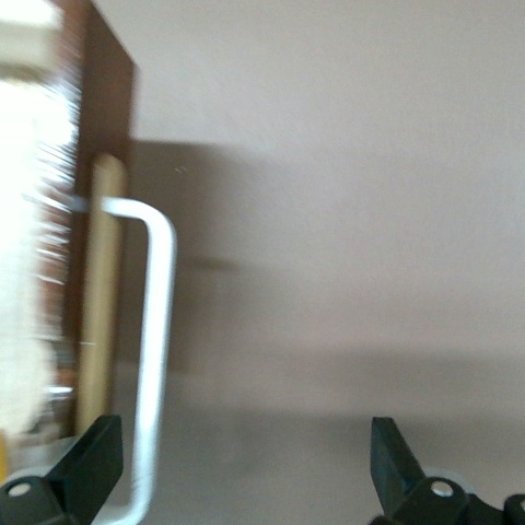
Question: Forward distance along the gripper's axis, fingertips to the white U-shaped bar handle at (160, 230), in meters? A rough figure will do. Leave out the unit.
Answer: 0.06

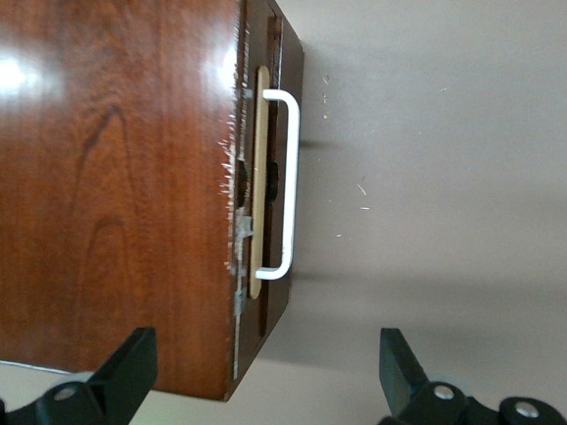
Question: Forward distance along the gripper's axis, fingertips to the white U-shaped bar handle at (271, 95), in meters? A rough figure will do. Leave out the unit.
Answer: 0.17

